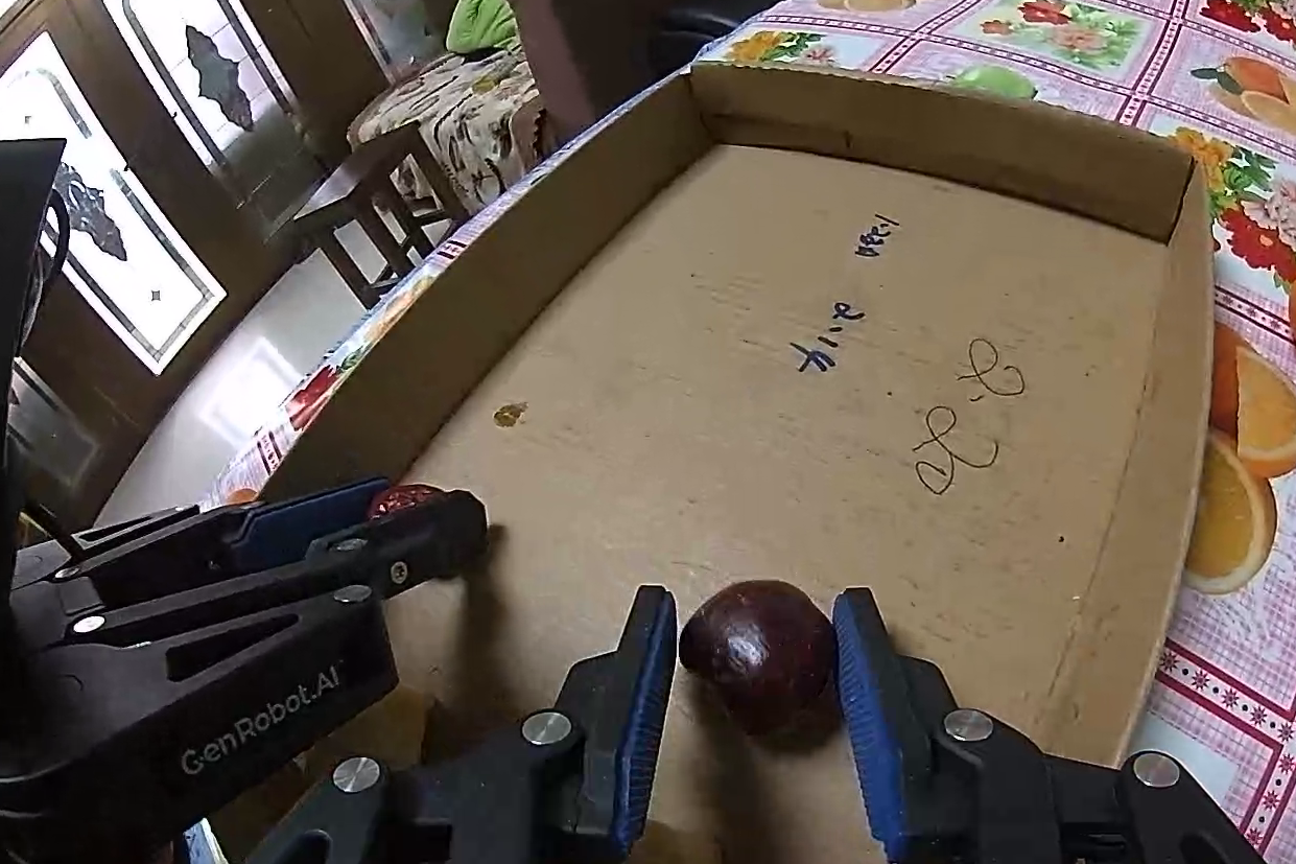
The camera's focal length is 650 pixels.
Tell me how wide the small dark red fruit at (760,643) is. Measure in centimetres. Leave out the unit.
2.4

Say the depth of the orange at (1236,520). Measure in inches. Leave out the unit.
4.9

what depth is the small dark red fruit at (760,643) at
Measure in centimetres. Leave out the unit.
10.8

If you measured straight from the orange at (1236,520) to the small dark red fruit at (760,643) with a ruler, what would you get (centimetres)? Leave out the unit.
12.2

